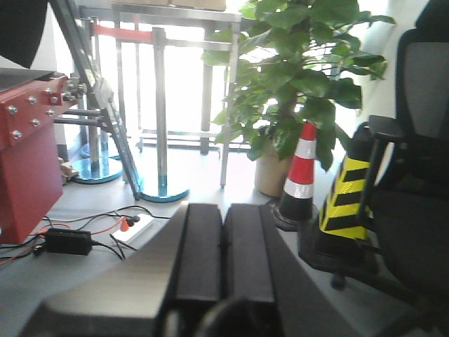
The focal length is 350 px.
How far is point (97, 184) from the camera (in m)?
1.965
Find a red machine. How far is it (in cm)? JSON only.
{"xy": [35, 96], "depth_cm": 81.0}
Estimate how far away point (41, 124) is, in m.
0.829
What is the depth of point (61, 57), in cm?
195.9
